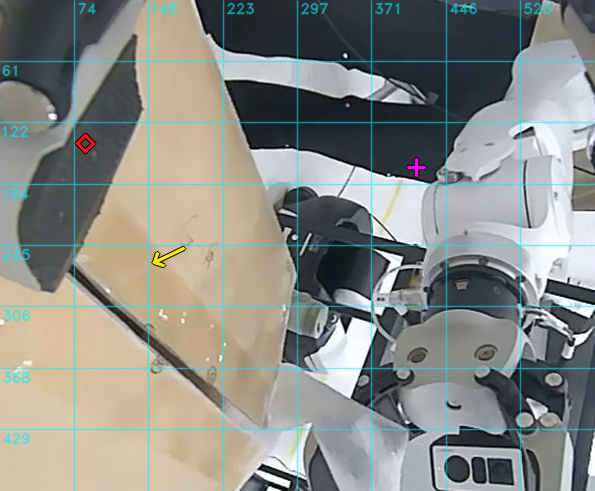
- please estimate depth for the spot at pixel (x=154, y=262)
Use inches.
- 9.6 inches
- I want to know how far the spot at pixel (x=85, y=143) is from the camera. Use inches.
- 3.4 inches
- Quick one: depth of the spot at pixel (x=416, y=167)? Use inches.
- 39.1 inches
